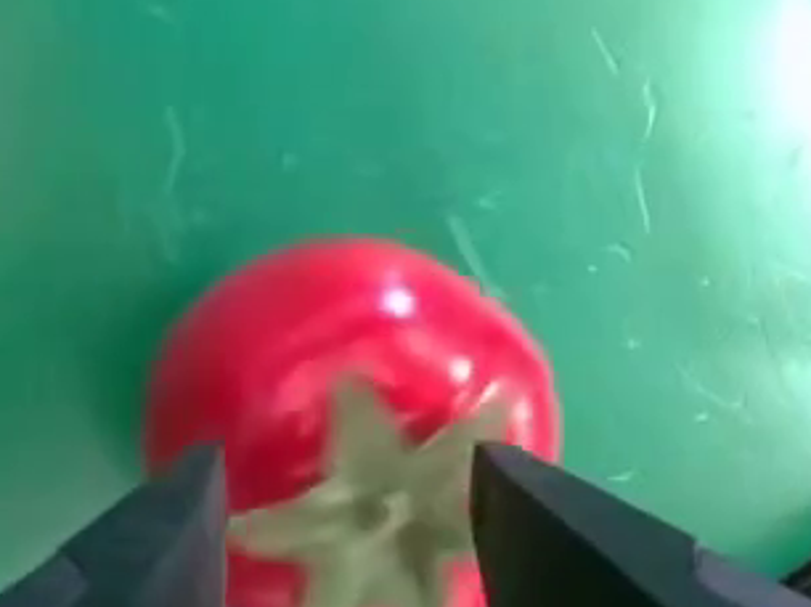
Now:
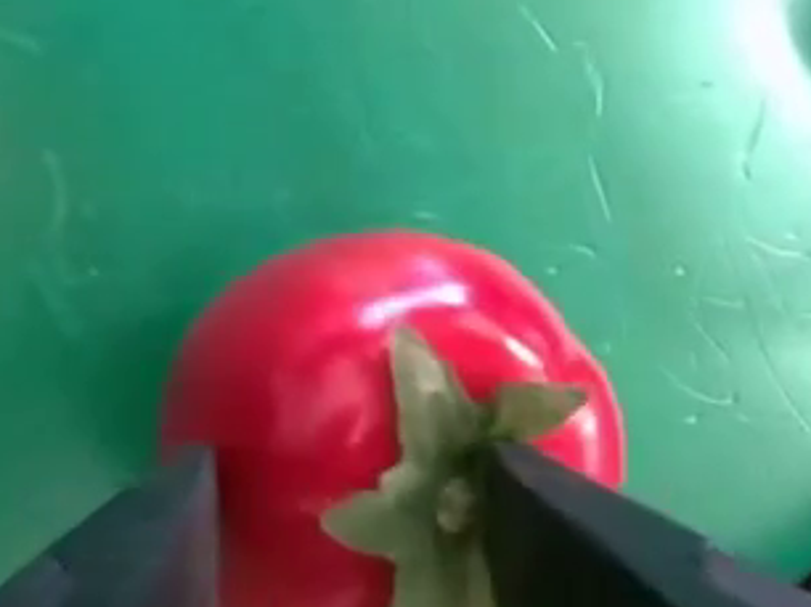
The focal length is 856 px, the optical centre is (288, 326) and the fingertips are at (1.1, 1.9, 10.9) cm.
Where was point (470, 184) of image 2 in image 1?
[529, 181]
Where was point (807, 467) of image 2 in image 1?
[802, 474]
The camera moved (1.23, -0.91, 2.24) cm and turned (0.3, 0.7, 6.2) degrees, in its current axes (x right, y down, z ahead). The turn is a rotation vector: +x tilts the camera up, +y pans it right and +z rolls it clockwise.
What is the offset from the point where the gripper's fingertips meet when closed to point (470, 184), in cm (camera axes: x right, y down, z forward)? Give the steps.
Match in image 1: (529, 181)
Lens distortion: small
With the camera's turn undone = (529, 181) rotated by (-0.3, -0.7, -6.2) degrees = (501, 162)
Disparity in x = 501 - 470 = 31 px
Pixels from centre = 501 - 288 = 213 px
Depth = (focal length * move right - pixels from centre * move ahead) / disparity = (856 * 1.23 - 213 * 2.24) / 31 = (1052.88 - 477.12) / 31 = 575.76 / 31 = 18.6 cm
Right of the camera = (x - centre x) * depth / focal length = (470 - 288) * 18.6 / 856 = 4.0 cm
Down from the camera = (y - centre y) * depth / focal length = (184 - 326) * 18.6 / 856 = -3.1 cm
Offset = (right, down, depth) - fingertips = (4.0, -3.1, 18.6) - (1.1, 1.9, 10.9) = (2.9, -5.0, 7.7) cm
Would closing now pinch that exact spot? no
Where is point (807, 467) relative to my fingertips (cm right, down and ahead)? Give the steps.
Match in image 1: (802, 474)
Lens distortion: small
With the camera's turn undone = (802, 474) rotated by (-0.3, -0.7, -6.2) degrees = (801, 422)
Disparity in y = 422 - 467 = -45 px
Pixels from centre = 422 - 326 = 96 px
Depth = (focal length * move down - pixels from centre * move ahead) / disparity = (856 * (-0.91) - 96 * 2.24) / (-45) = (-778.96 - 215.04) / (-45) = -994 / (-45) = 22.1 cm
Right of the camera = (x - centre x) * depth / focal length = (807 - 288) * 22.1 / 856 = 13.4 cm
Down from the camera = (y - centre y) * depth / focal length = (467 - 326) * 22.1 / 856 = 3.6 cm
Offset = (right, down, depth) - fingertips = (13.4, 3.6, 22.1) - (1.1, 1.9, 10.9) = (12.3, 1.7, 11.2) cm
Would closing now pinch that exact spot? no
